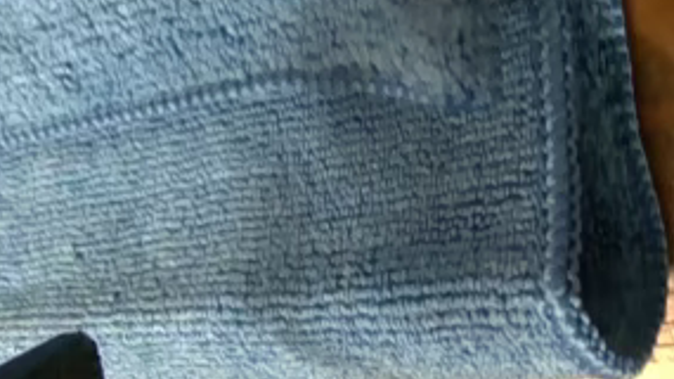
- How far off is the spot at x=559, y=323 from whoever took this picture in cm? Round it. Reply in plain English.
- Depth: 9 cm.
- How far off is the spot at x=185, y=283 from whoever took this picture in cm? Round it. Reply in plain English.
- Depth: 14 cm.
- How far off is the spot at x=27, y=22 from whoever took this picture in cm? Round it. Reply in plain English.
- Depth: 15 cm.
